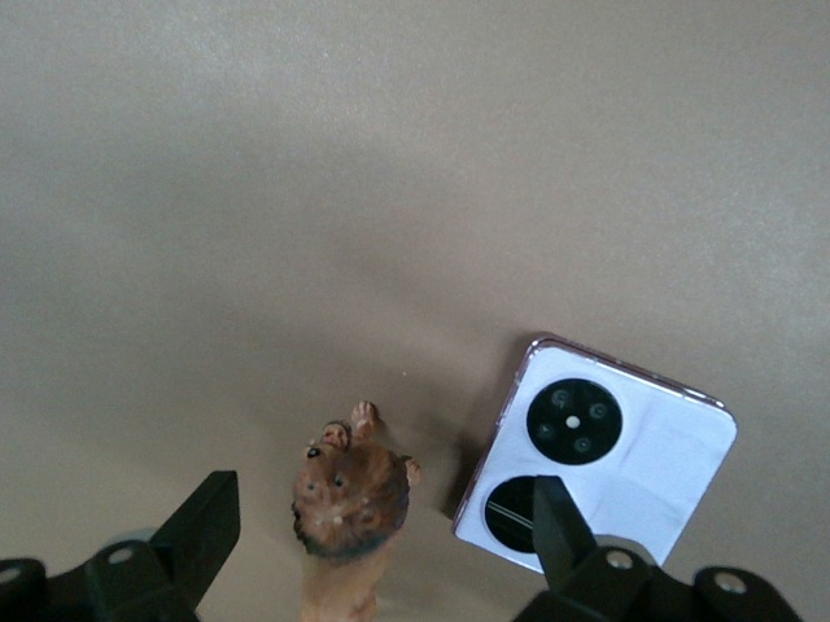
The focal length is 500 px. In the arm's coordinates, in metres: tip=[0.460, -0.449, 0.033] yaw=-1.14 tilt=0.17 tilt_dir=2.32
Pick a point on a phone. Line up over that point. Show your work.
Phone: at (595, 454)
Going straight down, the gripper lands at: (387, 506)
Offset right in the picture ~ 0.069 m
Offset up in the picture ~ 0.013 m
Picture right, in the arm's axes = (cos(yaw), sin(yaw)) = (cos(-1.14), sin(-1.14)) = (0.418, -0.909)
Picture up, in the arm's axes = (-sin(yaw), cos(yaw)) = (0.909, 0.418)
Move = offset right * picture right + offset up * picture up = 0.069 * (0.418, -0.909) + 0.013 * (0.909, 0.418) = (0.041, -0.057) m
New position = tip + move = (0.460, -0.449) + (0.041, -0.057) = (0.501, -0.506) m
Length of the move = sqrt(0.041**2 + (-0.057)**2) = 0.070 m
Lined up to begin with (within 0.02 m)? 0.070 >= 0.02, so no
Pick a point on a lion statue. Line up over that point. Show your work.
Lion statue: at (349, 498)
Going straight down, the gripper lands at: (387, 506)
Offset right in the picture ~ -0.002 m
Offset up in the picture ~ 0.020 m
Picture right, in the arm's axes = (cos(yaw), sin(yaw)) = (cos(-1.14), sin(-1.14)) = (0.418, -0.909)
Picture up, in the arm's axes = (-sin(yaw), cos(yaw)) = (0.909, 0.418)
Move = offset right * picture right + offset up * picture up = -0.002 * (0.418, -0.909) + 0.020 * (0.909, 0.418) = (0.017, 0.010) m
New position = tip + move = (0.460, -0.449) + (0.017, 0.010) = (0.477, -0.439) m
Length of the move = sqrt(0.017**2 + 0.010**2) = 0.01972 m
Lined up to begin with (within 0.02 m)? 0.01972 < 0.02, so yes
